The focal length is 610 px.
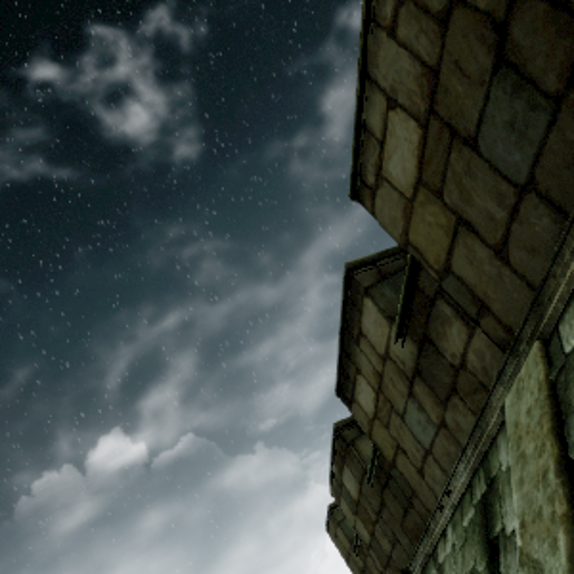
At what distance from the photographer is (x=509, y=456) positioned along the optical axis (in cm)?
371

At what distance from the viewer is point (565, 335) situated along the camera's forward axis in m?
2.93

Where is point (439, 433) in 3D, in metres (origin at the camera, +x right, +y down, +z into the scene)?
(1.43, 1.29, 5.70)

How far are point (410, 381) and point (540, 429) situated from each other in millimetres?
2608

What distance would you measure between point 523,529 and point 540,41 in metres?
2.52

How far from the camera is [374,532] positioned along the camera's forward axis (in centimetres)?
953

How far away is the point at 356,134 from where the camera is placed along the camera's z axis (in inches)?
175

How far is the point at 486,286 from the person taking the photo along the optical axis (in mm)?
3879

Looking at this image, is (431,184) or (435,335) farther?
(435,335)

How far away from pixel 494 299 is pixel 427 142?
1102 mm

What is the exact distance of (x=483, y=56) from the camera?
115 inches

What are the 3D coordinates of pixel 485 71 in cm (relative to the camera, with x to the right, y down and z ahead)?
(104, -112, 296)

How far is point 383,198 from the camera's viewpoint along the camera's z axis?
455 cm

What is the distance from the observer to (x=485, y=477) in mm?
4464

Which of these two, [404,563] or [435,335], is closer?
[435,335]

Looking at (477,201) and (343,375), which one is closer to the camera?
(477,201)

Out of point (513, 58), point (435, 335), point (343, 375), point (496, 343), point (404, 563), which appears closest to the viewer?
point (513, 58)

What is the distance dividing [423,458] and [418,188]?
3280 millimetres

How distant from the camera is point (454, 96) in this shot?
3.27 metres

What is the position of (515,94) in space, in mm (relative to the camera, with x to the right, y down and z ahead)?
(1157, -968, 2850)

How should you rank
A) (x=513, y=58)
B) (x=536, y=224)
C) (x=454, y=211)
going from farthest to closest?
(x=454, y=211) > (x=536, y=224) > (x=513, y=58)

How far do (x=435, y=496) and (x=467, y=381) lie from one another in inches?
89.3

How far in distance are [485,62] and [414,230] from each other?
1.63 m
